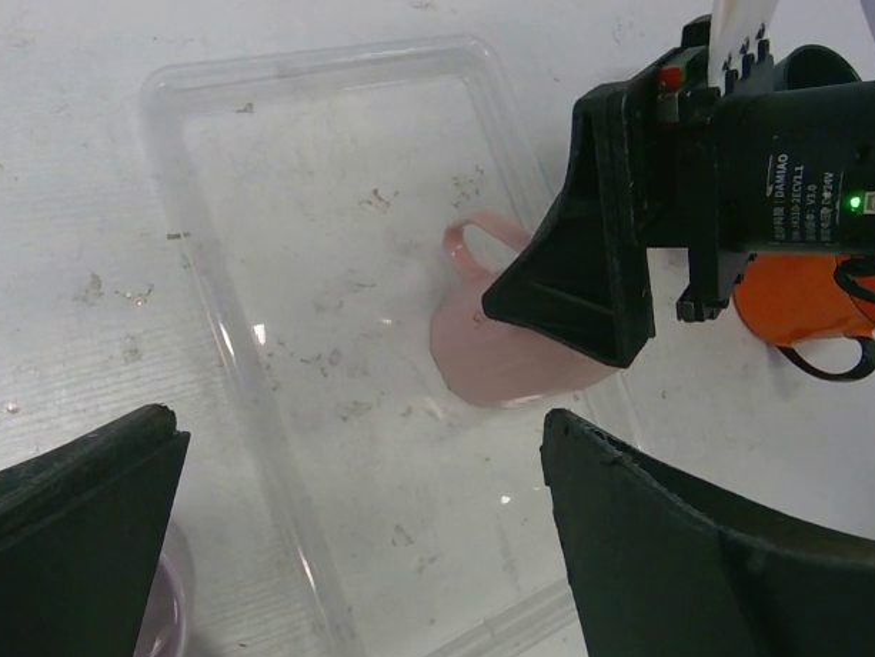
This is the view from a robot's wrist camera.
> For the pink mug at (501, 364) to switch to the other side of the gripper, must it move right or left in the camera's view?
left
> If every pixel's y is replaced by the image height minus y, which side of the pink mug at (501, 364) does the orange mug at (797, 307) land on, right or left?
right
